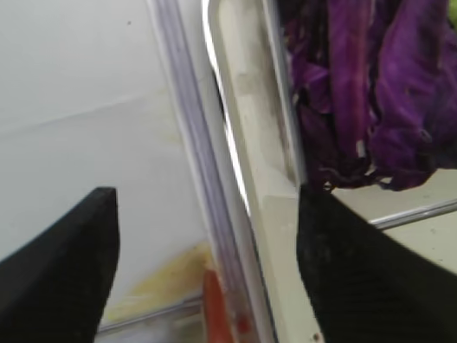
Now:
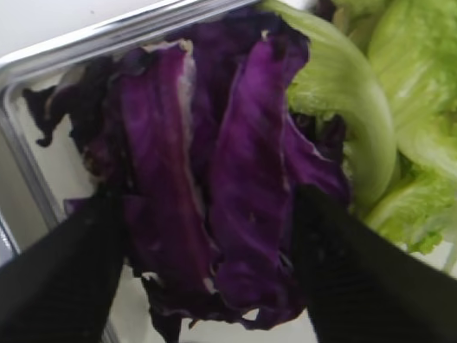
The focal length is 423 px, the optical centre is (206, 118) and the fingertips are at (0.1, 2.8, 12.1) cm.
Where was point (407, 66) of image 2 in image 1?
out of view
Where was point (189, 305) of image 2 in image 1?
[338, 166]
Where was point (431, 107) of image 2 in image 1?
out of view
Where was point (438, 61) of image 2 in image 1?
out of view
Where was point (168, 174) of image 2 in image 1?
[351, 48]
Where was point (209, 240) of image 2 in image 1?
[369, 108]
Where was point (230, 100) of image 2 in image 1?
out of view
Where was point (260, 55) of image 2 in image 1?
out of view
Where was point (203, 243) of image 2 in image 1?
[366, 109]
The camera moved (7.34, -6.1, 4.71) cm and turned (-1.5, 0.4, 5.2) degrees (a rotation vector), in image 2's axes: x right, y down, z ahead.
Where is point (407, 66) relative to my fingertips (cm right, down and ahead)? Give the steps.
Same point in image 1: out of view, so can't triangulate
Depth ~ 14.2 cm
Right of the camera = (x - centre x) * depth / focal length = (407 - 206) * 14.2 / 423 = 6.7 cm
Down from the camera = (y - centre y) * depth / focal length = (66 - 118) * 14.2 / 423 = -1.7 cm
Offset = (right, down, depth) - fingertips = (6.7, -1.7, 14.2) - (0.1, 2.8, 12.1) = (6.6, -4.5, 2.1) cm
If I closed now, would that point be between the fingertips? no
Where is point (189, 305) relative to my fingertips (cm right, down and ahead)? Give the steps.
Same point in image 1: (338, 166)
Lens distortion: small
With the camera's turn undone = (338, 166) rotated by (1.5, -0.4, -5.2) degrees = (338, 143)
Disparity in y = 143 - 305 = -162 px
Pixels from centre = 143 - 118 = 25 px
Depth = (focal length * move down - pixels from centre * move ahead) / disparity = (423 * (-6.1) - 25 * 4.71) / (-162) = (-2580.3 - 117.75) / (-162) = -2698.05 / (-162) = 16.7 cm
Right of the camera = (x - centre x) * depth / focal length = (189 - 206) * 16.7 / 423 = -0.7 cm
Down from the camera = (y - centre y) * depth / focal length = (305 - 118) * 16.7 / 423 = 7.4 cm
Offset = (right, down, depth) - fingertips = (-0.7, 7.4, 16.7) - (0.1, 2.8, 12.1) = (-0.8, 4.6, 4.6) cm
If I closed now, would that point be between the fingertips? no
